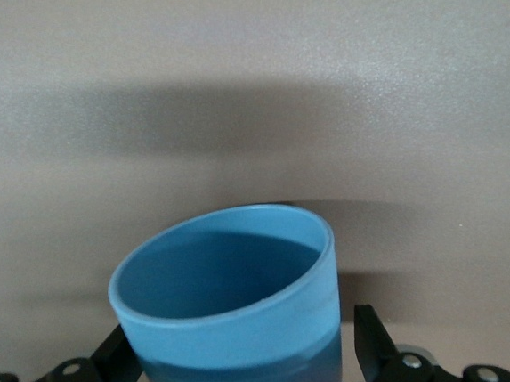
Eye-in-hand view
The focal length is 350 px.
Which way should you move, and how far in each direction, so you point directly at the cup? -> Left by 0.012 m; up by 0.008 m.
